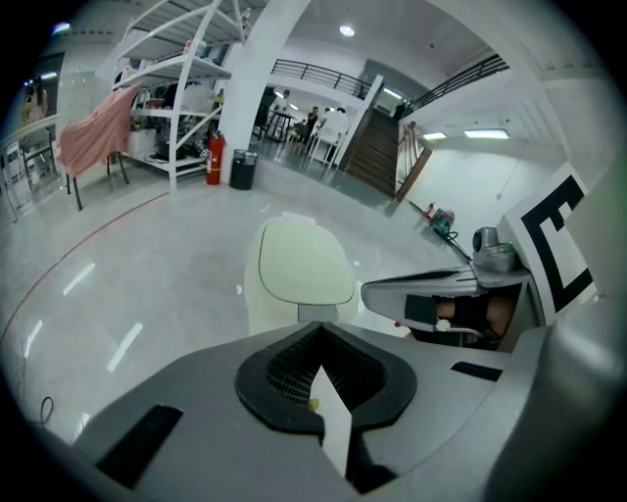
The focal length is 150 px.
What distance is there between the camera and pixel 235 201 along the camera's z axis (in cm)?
104.8

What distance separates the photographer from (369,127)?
134.89 inches

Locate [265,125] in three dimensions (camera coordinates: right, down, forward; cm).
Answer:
(-121.4, -303.6, 287.3)

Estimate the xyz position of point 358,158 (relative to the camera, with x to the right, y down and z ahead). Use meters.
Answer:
(0.915, -1.995, 2.869)

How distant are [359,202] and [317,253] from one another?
1141mm

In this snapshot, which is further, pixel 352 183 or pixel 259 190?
pixel 352 183

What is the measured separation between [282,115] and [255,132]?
3.429 feet

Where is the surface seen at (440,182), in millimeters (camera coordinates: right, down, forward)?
(3357, -1813, 3110)

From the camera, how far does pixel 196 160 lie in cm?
99.3

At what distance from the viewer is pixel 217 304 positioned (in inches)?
19.06

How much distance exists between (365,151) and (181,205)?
3660 mm

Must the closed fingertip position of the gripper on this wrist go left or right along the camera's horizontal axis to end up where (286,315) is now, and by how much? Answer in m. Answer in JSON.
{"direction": "left", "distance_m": 0.049}

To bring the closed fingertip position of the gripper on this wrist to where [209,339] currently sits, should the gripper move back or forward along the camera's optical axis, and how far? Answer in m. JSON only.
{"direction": "forward", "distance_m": 0.274}

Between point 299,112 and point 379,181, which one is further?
point 299,112

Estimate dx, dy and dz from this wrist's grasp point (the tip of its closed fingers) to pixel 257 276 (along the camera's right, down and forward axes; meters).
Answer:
(-0.099, -0.011, 0.109)

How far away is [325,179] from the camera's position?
57.29 inches

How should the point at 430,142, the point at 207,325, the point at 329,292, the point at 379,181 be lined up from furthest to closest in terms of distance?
1. the point at 430,142
2. the point at 379,181
3. the point at 207,325
4. the point at 329,292

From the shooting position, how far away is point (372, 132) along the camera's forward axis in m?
3.376

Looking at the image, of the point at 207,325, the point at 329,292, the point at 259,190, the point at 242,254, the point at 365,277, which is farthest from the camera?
the point at 259,190

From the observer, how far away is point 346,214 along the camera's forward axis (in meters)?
1.369

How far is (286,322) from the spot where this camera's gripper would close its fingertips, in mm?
105

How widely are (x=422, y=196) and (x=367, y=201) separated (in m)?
3.654

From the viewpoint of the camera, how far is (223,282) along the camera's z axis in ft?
1.837

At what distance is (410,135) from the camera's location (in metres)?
3.063

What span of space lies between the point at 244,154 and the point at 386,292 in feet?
4.856

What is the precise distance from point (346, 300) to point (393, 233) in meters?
1.367

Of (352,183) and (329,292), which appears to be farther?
(352,183)
